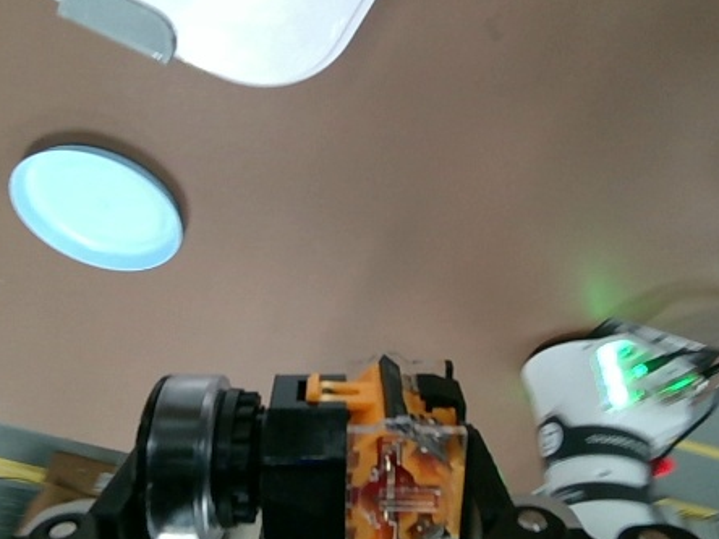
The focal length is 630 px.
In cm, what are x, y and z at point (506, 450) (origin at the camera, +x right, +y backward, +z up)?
(24.8, -108.5, -30.6)

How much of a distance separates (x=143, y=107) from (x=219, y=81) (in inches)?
3.42

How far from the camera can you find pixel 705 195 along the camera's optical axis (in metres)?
0.61

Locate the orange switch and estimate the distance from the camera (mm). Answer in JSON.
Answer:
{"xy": [358, 471], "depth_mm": 132}

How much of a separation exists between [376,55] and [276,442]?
44.8 cm

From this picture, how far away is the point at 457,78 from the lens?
0.53 meters

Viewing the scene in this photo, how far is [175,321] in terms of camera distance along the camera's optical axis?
2.863ft

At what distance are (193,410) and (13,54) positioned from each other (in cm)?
55.6

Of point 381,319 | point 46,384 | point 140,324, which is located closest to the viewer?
point 381,319

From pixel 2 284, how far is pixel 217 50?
0.65m

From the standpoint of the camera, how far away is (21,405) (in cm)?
114.6

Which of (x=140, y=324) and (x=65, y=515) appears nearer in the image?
(x=65, y=515)

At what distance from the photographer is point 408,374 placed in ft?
0.49

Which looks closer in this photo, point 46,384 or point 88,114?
point 88,114

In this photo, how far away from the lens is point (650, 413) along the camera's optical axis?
2.416 ft

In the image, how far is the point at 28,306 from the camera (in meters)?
0.89

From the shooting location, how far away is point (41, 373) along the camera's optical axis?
103.6 cm

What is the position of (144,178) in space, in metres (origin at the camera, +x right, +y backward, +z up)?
(-0.226, -0.651, 0.096)
